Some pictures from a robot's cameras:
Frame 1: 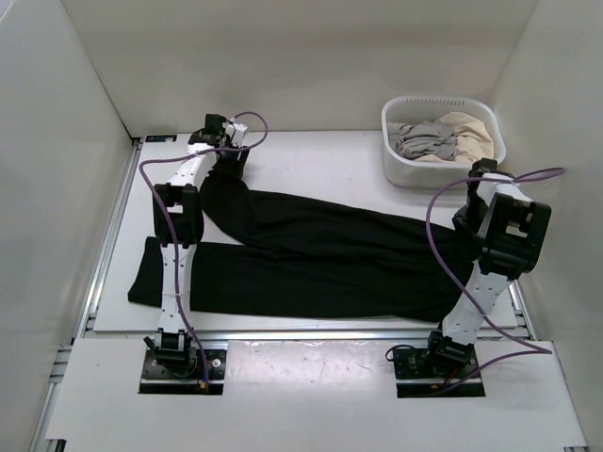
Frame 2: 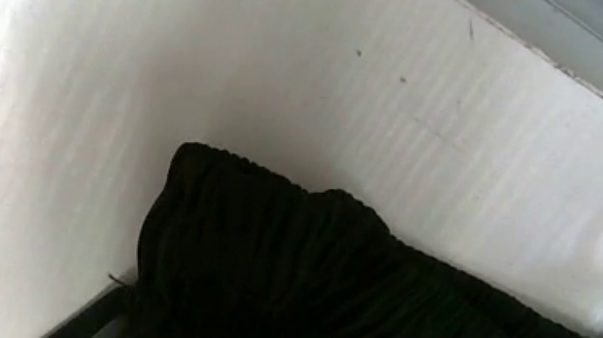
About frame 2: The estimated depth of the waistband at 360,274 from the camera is 14 cm.
